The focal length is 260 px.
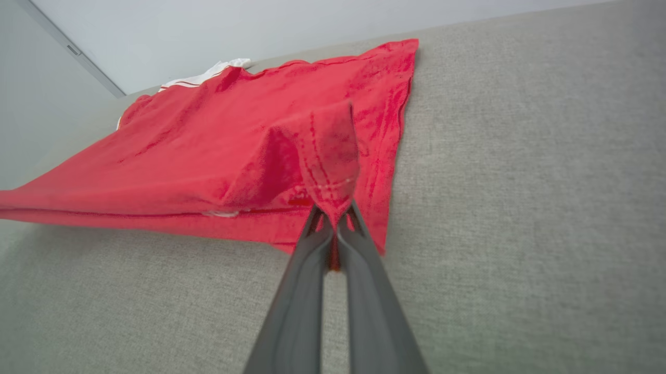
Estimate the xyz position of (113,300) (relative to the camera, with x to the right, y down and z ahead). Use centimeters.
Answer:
(-17.0, 9.2, 18.8)

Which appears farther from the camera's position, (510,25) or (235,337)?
(510,25)

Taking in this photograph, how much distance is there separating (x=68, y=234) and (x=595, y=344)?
0.42m

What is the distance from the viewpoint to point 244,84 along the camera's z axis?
33.6 centimetres

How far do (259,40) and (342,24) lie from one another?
8.19 inches

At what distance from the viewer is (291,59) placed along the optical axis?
373mm

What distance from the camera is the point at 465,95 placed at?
0.20 metres

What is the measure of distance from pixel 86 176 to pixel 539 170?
404mm

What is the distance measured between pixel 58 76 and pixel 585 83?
1219 mm

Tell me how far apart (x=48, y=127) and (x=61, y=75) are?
17.3cm

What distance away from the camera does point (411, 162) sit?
6.94 inches

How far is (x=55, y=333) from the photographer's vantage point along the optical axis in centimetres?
19.1

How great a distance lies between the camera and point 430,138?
185 millimetres

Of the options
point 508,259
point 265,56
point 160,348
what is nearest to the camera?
point 508,259

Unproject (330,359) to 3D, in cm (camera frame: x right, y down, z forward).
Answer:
(-0.1, 8.9, 12.5)

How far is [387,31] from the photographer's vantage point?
1.660 feet

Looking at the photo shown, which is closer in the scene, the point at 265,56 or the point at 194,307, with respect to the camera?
the point at 194,307

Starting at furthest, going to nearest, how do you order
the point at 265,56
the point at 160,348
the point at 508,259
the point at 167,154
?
1. the point at 265,56
2. the point at 167,154
3. the point at 160,348
4. the point at 508,259

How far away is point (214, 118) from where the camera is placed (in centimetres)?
29.3

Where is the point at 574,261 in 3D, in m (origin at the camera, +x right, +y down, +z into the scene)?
(0.117, 0.038, 0.117)

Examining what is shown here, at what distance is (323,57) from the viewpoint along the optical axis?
13.21 inches

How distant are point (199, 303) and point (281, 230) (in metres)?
0.07

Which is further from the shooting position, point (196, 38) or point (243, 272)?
point (196, 38)
